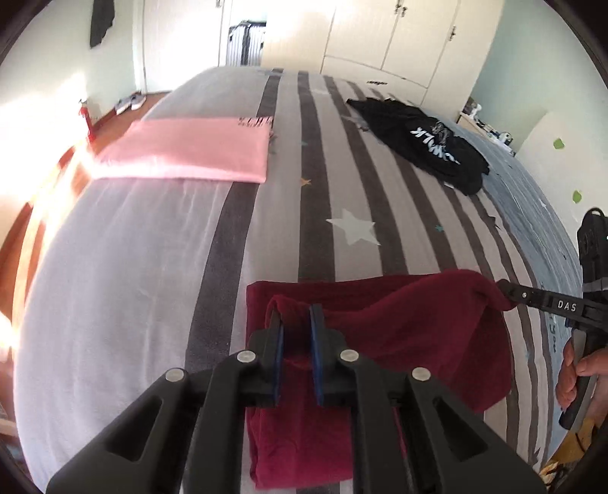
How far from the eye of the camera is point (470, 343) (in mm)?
195

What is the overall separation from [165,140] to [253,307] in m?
0.31

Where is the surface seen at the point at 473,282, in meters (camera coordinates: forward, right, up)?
(0.221, 0.210, -0.040)

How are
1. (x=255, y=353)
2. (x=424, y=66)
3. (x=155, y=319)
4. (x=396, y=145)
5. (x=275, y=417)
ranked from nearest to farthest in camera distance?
1. (x=255, y=353)
2. (x=275, y=417)
3. (x=155, y=319)
4. (x=396, y=145)
5. (x=424, y=66)

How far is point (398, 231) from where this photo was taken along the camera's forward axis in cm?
30.9

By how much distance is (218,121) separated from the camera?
370 millimetres

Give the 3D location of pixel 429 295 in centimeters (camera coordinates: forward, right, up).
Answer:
(20.4, 13.1, -4.7)

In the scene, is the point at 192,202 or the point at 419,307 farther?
the point at 192,202

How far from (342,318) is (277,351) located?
0.10m

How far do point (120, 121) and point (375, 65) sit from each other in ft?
6.44

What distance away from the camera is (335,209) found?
309 mm

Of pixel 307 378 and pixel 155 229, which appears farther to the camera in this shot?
pixel 155 229

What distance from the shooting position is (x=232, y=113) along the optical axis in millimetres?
441

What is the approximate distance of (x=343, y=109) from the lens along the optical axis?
21.64 inches

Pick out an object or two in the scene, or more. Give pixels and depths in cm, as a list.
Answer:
- bed cover (151,266): 21.9 cm
- maroon garment (410,326): 18.7 cm

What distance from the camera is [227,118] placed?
380mm

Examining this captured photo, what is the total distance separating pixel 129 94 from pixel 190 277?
8.017ft

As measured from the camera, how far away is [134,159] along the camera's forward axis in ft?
0.90
